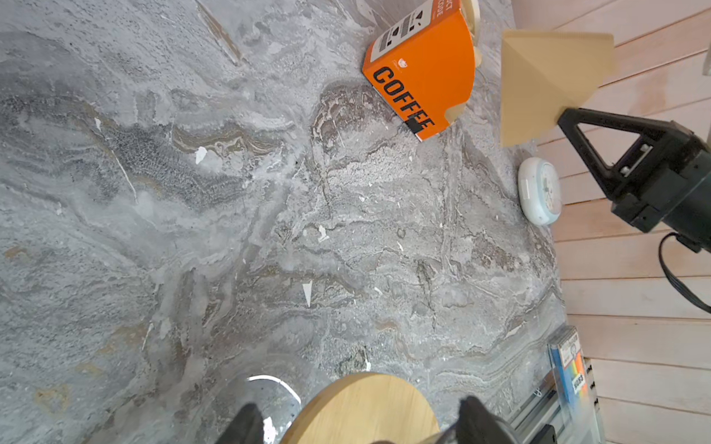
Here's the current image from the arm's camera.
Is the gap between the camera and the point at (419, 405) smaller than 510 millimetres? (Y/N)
Y
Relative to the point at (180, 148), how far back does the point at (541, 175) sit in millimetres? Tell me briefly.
339 millimetres behind.
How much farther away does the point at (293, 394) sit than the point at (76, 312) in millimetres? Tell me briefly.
Something like 85 millimetres.
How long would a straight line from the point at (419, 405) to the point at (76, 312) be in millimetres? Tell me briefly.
About 200 millimetres apart.
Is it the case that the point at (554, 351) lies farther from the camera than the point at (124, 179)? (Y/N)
Y
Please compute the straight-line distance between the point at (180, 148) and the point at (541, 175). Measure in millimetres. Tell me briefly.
Just about 543 millimetres.
